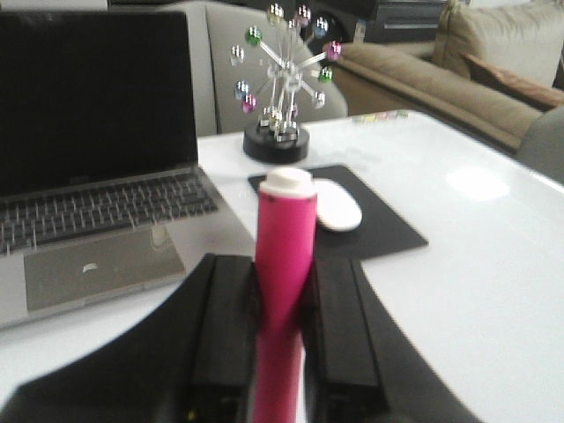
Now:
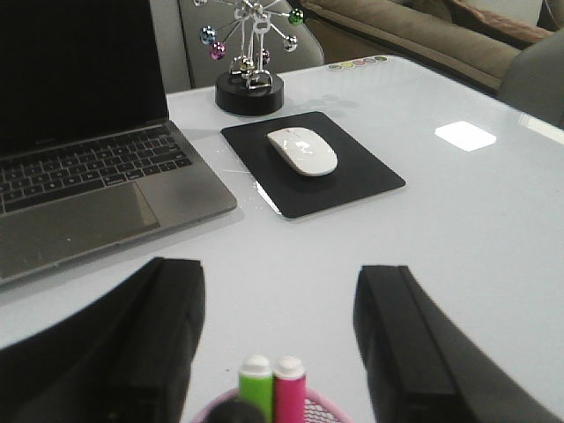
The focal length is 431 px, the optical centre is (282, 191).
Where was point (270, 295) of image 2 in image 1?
hidden
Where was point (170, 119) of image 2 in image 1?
[199, 164]
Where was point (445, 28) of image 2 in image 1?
[464, 86]
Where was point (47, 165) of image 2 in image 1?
[79, 202]
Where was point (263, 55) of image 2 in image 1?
[292, 110]
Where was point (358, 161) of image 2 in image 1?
[381, 217]
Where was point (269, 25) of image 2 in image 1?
[300, 85]
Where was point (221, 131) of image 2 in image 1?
[248, 179]
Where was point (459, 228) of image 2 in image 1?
[483, 294]
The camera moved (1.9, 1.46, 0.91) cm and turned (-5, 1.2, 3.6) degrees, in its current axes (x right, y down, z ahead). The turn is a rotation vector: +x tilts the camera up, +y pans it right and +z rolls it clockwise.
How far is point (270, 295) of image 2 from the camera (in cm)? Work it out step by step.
In image 1: hidden, so can't triangulate
Depth ~ 37.5 cm
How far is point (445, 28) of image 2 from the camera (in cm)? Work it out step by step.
In image 1: (464, 86)
Lens distortion: small
Without the rotation = (464, 86) rotated by (5, -1.2, -3.6) degrees = (450, 35)
Parallax in y = 35 - 28 = 7 px, too small to triangulate
Depth ~ 124.8 cm
